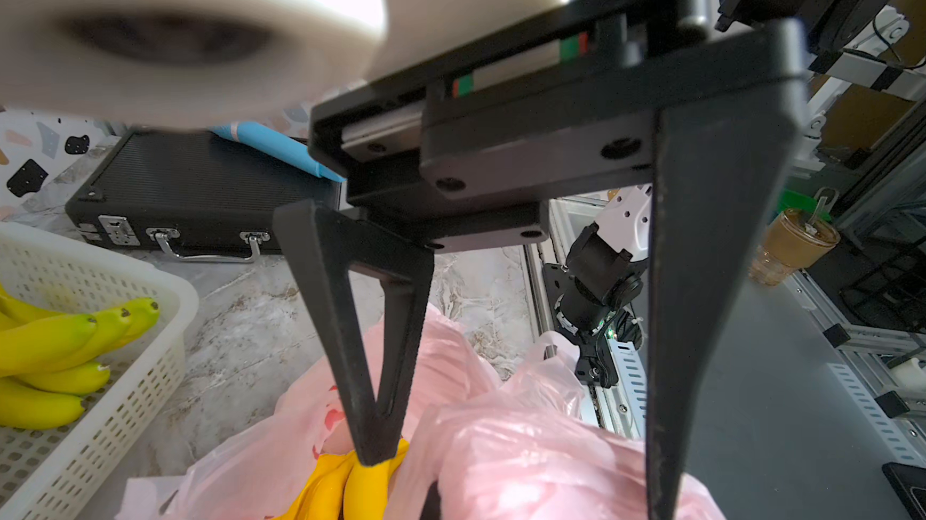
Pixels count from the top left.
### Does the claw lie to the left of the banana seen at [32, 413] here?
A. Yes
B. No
B.

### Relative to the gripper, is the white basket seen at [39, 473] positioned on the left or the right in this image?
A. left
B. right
A.

